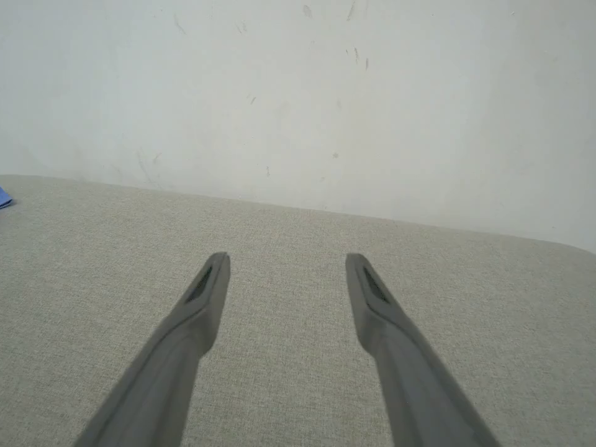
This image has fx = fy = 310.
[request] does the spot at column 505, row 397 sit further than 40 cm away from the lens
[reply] Nope
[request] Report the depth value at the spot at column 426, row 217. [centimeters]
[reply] 59.9 cm
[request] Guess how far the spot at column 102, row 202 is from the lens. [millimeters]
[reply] 426 mm
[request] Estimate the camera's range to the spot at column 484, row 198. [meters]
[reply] 0.562 m
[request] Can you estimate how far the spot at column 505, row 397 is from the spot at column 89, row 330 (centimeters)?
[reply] 32.9 cm
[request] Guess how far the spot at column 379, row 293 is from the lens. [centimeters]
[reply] 8.9 cm
